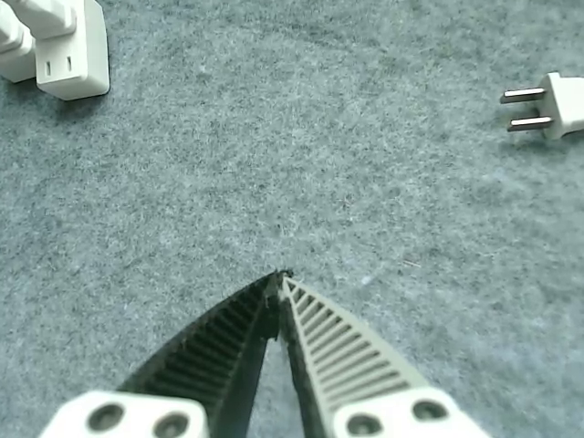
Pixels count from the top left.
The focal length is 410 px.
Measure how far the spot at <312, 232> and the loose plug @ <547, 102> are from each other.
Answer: around 10.1 cm
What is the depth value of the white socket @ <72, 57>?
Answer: around 19.9 cm
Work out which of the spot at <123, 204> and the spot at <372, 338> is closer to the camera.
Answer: the spot at <372, 338>
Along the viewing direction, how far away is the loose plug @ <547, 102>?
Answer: around 15.4 cm
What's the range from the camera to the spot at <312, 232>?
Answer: around 17.2 cm
